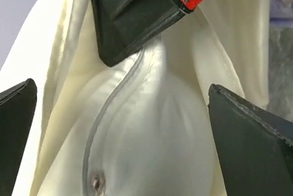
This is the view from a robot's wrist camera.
Tell me which way, left or right, the TCP should go for the pillow located at (153, 145).
Right
